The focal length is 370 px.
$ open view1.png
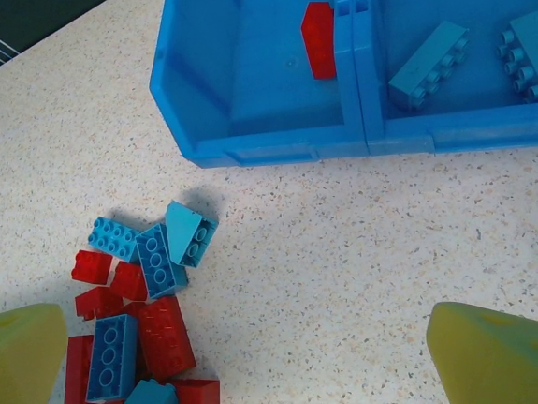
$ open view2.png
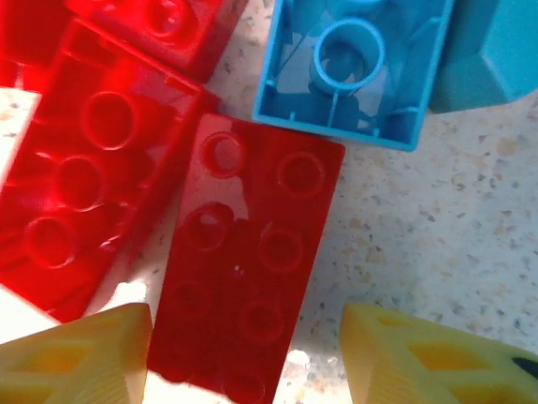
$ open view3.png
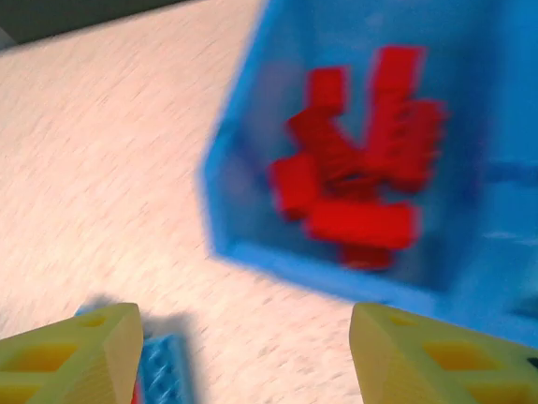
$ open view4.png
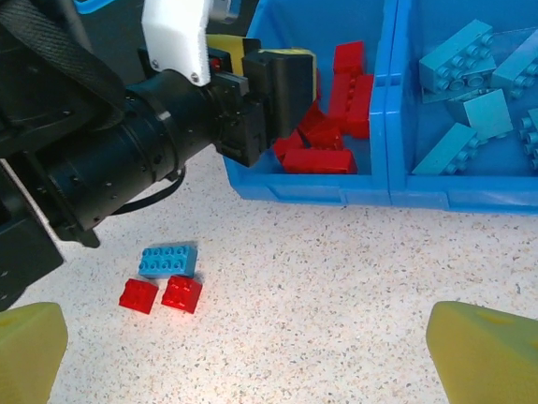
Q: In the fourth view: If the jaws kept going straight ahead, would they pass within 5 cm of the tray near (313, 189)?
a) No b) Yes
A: a) No
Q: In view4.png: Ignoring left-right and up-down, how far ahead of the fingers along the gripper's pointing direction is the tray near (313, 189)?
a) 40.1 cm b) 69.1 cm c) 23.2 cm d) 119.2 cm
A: c) 23.2 cm
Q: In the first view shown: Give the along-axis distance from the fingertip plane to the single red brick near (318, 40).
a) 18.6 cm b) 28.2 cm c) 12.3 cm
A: b) 28.2 cm
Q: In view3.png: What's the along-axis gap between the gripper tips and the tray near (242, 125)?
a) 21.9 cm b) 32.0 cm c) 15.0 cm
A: c) 15.0 cm
